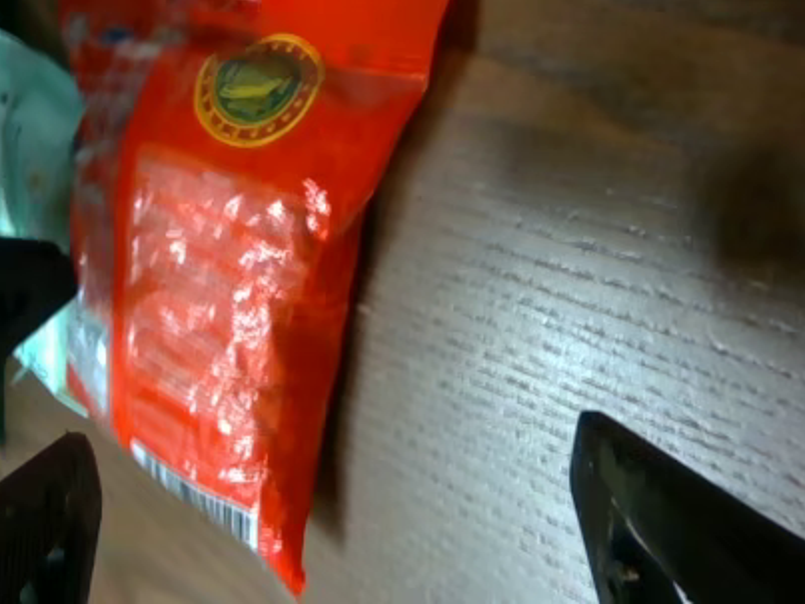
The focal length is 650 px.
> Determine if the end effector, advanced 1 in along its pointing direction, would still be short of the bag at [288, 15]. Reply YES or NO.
YES
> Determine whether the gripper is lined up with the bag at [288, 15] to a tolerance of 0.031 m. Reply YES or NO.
NO
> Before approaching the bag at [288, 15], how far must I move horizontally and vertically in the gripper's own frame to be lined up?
0.3 in to the left, 2.3 in up
